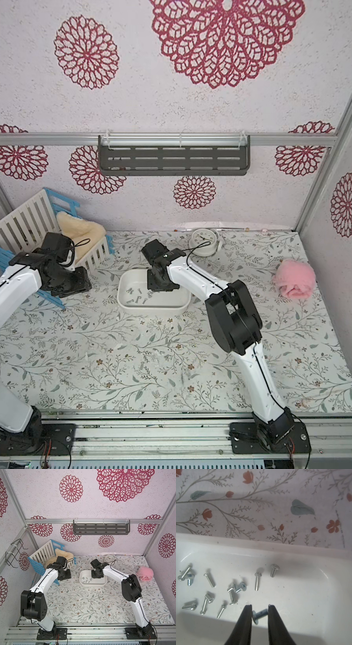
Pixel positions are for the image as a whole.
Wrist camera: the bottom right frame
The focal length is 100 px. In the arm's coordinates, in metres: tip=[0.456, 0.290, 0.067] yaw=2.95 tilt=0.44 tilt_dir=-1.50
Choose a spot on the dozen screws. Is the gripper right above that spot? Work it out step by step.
Dozen screws: pixel (209, 579)
Where the gripper would land: (264, 592)
Gap right in the image ≈ -0.080 m
Gap up in the image ≈ 0.015 m
Image right, in the arm's axes = (cos(yaw), sin(yaw)) = (cos(2.95), sin(2.95)) = (-0.982, 0.190)
Image up, in the arm's axes = (-sin(yaw), cos(yaw)) = (-0.190, -0.982)
Move = gap right × image right + gap up × image up = -0.080 × (-0.982, 0.190) + 0.015 × (-0.190, -0.982) = (0.076, -0.030) m
Goal = tip + move = (0.456, 0.290) + (0.076, -0.030) = (0.532, 0.260) m
Length of the move = √(0.076² + (-0.030)²) = 0.082 m
Lined up (within 0.02 m)? 0.082 ≥ 0.02, so no
